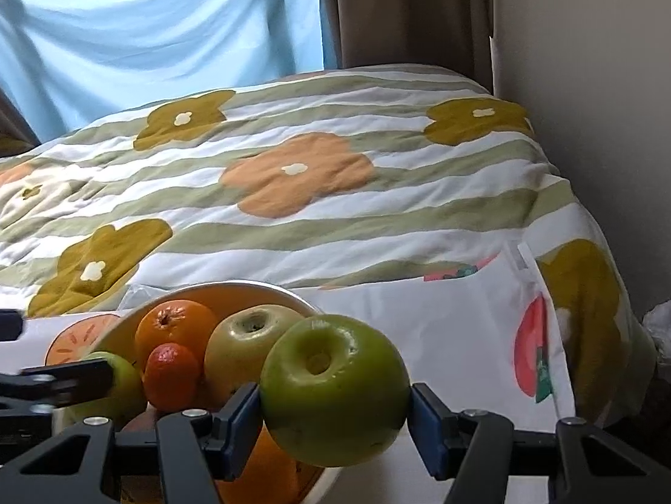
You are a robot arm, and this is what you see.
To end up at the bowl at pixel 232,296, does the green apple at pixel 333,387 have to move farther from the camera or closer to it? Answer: Farther.
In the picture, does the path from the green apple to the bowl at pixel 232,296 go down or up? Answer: Up.
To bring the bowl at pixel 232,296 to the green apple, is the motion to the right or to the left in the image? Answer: Right.
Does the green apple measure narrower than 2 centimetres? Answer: No.
